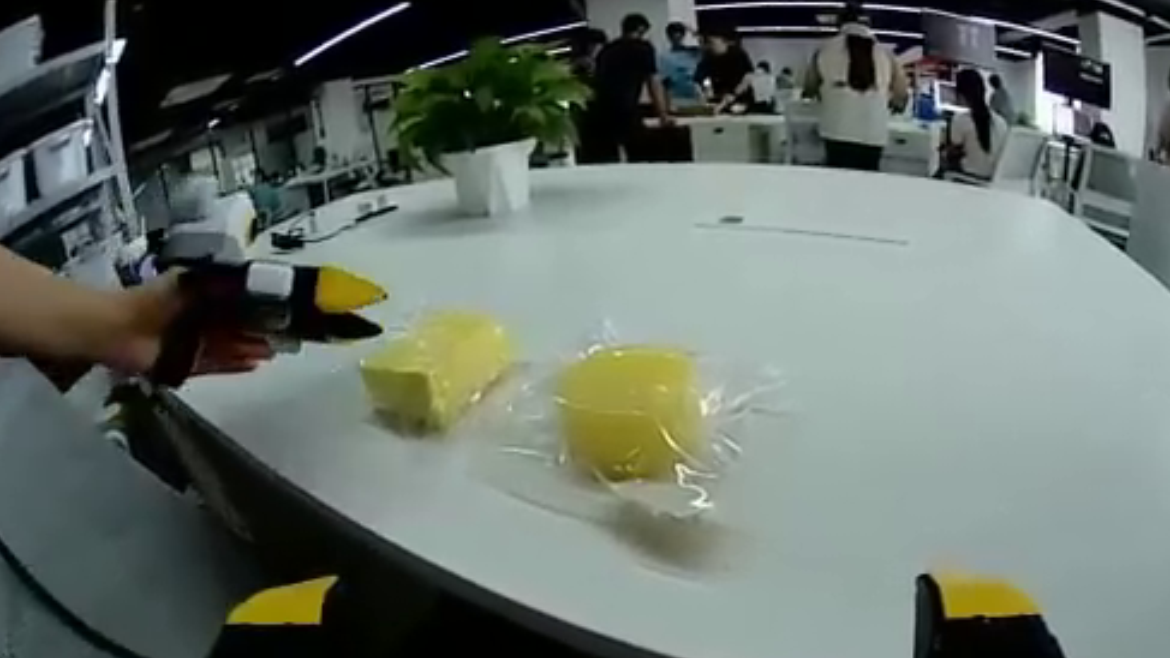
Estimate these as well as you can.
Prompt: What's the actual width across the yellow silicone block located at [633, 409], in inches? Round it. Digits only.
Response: 3

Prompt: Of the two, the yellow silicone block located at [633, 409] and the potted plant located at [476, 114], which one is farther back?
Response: potted plant

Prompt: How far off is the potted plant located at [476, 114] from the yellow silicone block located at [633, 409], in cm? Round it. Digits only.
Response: 72

